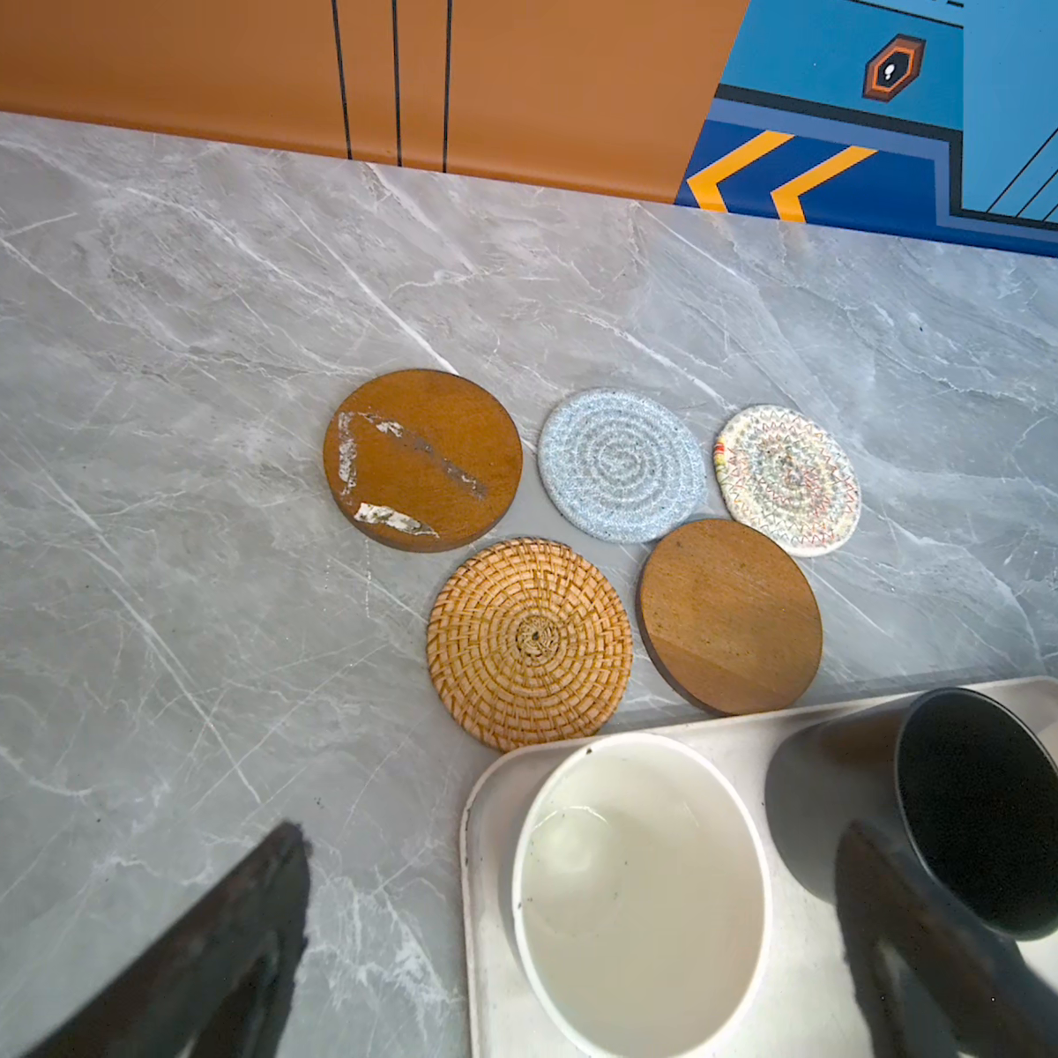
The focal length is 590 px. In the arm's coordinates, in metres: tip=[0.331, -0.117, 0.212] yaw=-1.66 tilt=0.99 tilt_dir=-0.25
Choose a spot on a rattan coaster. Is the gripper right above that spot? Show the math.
Rattan coaster: pixel (529, 629)
Spot straight below the gripper: (466, 871)
Offset right in the picture ~ 0.025 m
Offset up in the picture ~ 0.103 m
Picture right, in the arm's axes = (cos(yaw), sin(yaw)) = (cos(-1.66), sin(-1.66)) = (-0.089, -0.996)
Picture up, in the arm's axes = (-sin(yaw), cos(yaw)) = (0.996, -0.089)
Move = offset right * picture right + offset up * picture up = 0.025 * (-0.089, -0.996) + 0.103 * (0.996, -0.089) = (0.100, -0.034) m
Goal = tip + move = (0.331, -0.117) + (0.100, -0.034) = (0.431, -0.151) m
Distance to move = sqrt(0.100**2 + (-0.034)**2) = 0.106 m
Lined up (within 0.02 m)? 0.106 >= 0.02, so no
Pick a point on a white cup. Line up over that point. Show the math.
White cup: pixel (640, 897)
Spot straight below the gripper: (466, 871)
Offset right in the picture ~ 0.076 m
Offset up in the picture ~ -0.011 m
Picture right, in the arm's axes = (cos(yaw), sin(yaw)) = (cos(-1.66), sin(-1.66)) = (-0.089, -0.996)
Picture up, in the arm's axes = (-sin(yaw), cos(yaw)) = (0.996, -0.089)
Move = offset right * picture right + offset up * picture up = 0.076 * (-0.089, -0.996) + (-0.011) * (0.996, -0.089) = (-0.018, -0.075) m
Goal = tip + move = (0.331, -0.117) + (-0.018, -0.075) = (0.313, -0.192) m
Distance to move = sqrt((-0.018)**2 + (-0.075)**2) = 0.077 m
Already lined up (within 0.02 m)? 0.077 >= 0.02, so no
